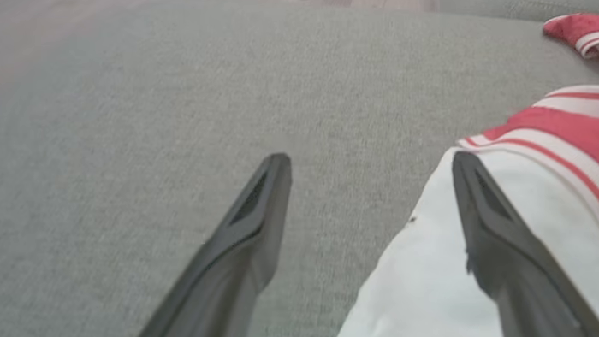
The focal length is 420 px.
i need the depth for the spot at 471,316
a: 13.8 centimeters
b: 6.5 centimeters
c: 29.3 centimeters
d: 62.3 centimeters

a

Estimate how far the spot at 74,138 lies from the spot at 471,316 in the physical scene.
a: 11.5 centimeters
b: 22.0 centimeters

b

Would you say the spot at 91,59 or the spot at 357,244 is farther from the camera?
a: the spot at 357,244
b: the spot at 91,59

b

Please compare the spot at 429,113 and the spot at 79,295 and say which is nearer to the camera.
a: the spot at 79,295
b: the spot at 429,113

a

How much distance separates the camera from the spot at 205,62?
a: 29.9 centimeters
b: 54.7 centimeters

a

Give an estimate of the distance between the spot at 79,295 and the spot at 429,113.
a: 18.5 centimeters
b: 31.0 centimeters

a

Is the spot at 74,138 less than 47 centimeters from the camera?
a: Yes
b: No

a

